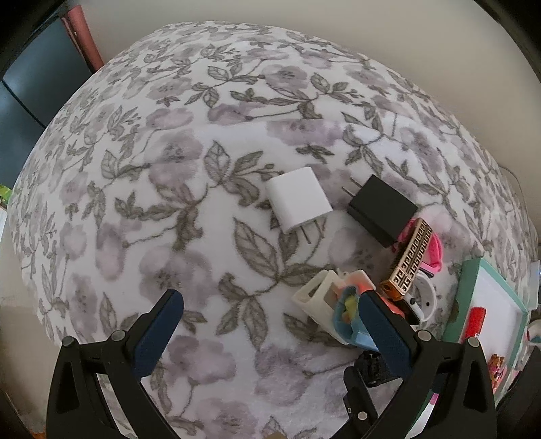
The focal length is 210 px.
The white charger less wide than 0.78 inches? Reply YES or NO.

NO

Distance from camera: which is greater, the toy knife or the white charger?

The white charger

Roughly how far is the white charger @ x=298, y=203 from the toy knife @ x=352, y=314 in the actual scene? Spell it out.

Three inches

